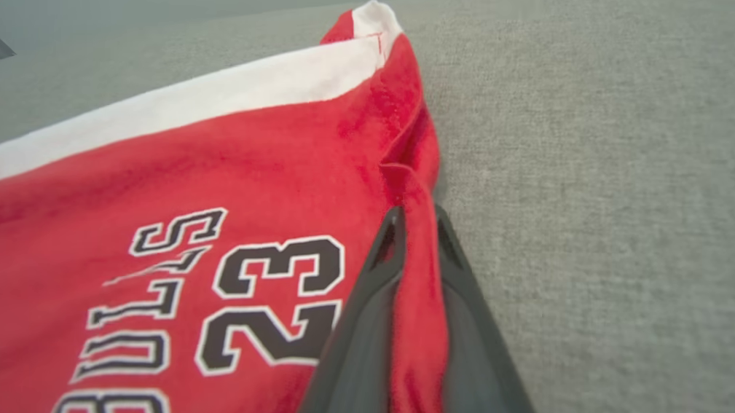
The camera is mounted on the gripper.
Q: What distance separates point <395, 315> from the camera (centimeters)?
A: 7.1 centimeters
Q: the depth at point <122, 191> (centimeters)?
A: 12.0 centimeters
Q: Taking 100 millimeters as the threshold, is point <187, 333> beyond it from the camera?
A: No
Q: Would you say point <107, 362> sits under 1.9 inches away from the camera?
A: No
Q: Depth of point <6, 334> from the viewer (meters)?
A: 0.096 meters
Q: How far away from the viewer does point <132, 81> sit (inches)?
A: 8.6 inches
